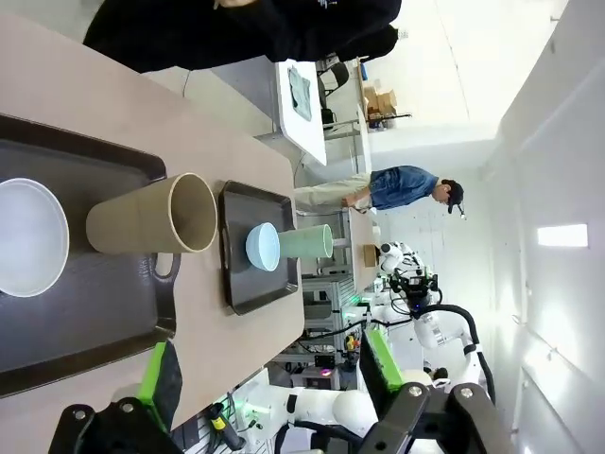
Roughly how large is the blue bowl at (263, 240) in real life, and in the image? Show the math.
Real span ≈ 10.3 cm
Opposite edges: (262, 223), (262, 270)
Apparent span = 270 - 223 = 47 px
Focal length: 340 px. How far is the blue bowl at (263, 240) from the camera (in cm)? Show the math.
Depth = focal length · real span / apparent span = 340 · 10.3 / 47 = 74.5 cm
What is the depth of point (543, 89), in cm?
232.9
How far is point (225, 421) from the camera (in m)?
0.80
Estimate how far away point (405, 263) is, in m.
1.13
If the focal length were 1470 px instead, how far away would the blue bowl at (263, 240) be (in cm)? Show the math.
Depth = focal length · real span / apparent span = 1470 · 10.3 / 47 = 322.1 cm
